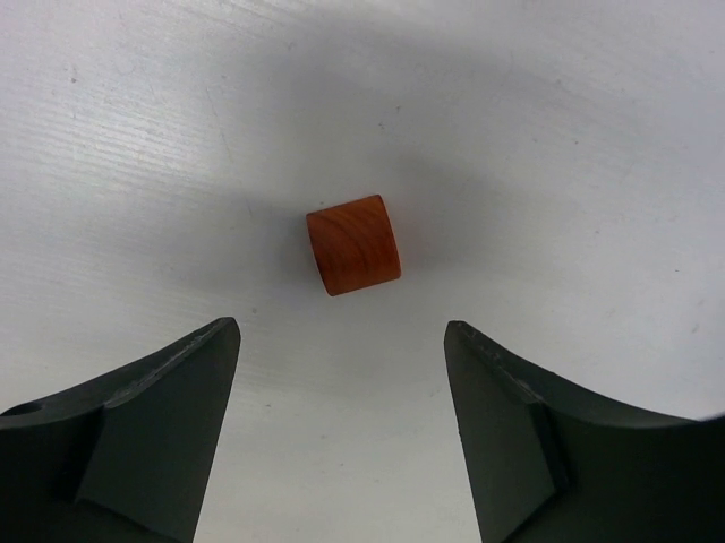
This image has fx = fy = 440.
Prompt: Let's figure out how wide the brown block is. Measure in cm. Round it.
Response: 3

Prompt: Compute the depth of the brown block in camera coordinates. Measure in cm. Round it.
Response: 16

